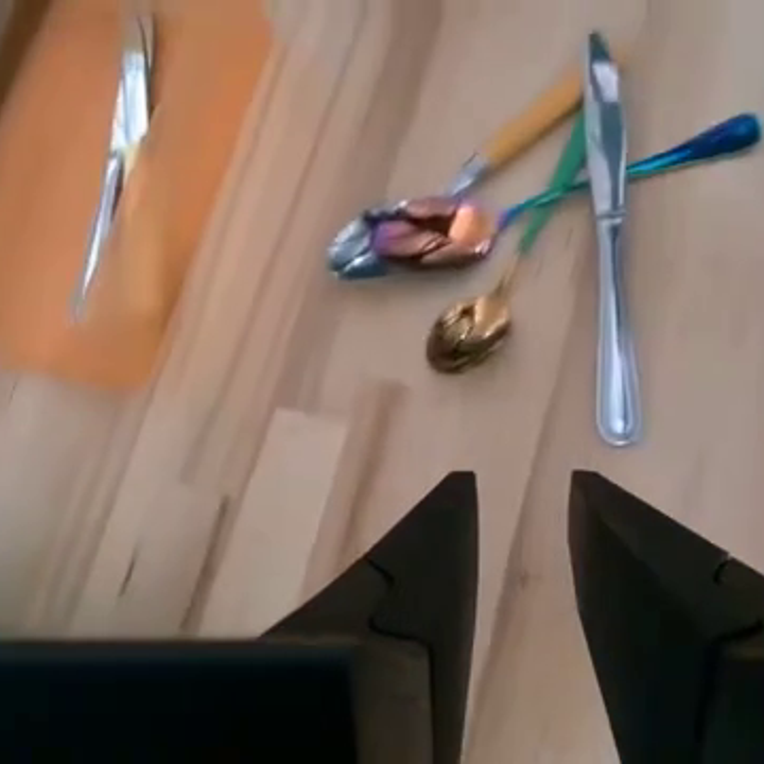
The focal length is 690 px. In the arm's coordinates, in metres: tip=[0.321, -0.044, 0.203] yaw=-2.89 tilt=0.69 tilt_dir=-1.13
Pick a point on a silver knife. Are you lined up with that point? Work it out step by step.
Silver knife: at (139, 41)
Where the gripper would land if lowered vertically: (561, 578)
Offset right in the picture: about -0.241 m
Offset up in the picture: about 0.322 m
Picture right, in the arm's axes = (cos(yaw), sin(yaw)) = (cos(-2.89), sin(-2.89)) = (-0.969, -0.249)
Picture up, in the arm's axes = (-sin(yaw), cos(yaw)) = (0.249, -0.969)
Move = offset right * picture right + offset up * picture up = -0.241 * (-0.969, -0.249) + 0.322 * (0.249, -0.969) = (0.314, -0.252) m
New position = tip + move = (0.321, -0.044) + (0.314, -0.252) = (0.635, -0.296) m
Length of the move = sqrt(0.314^2 + (-0.252)^2) = 0.403 m
Lined up (within 0.02 m)? 0.403 >= 0.02, so no
